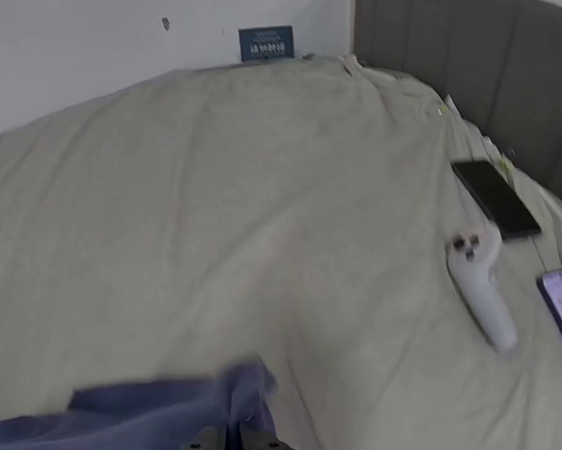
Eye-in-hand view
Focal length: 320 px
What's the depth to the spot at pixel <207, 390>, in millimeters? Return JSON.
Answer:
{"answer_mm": 209}
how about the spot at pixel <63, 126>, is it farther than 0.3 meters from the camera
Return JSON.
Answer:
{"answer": true}
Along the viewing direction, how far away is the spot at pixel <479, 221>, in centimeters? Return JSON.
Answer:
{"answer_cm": 36.0}
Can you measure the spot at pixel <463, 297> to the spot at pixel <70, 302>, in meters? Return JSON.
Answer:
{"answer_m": 0.397}
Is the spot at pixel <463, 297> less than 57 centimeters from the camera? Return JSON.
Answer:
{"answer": true}
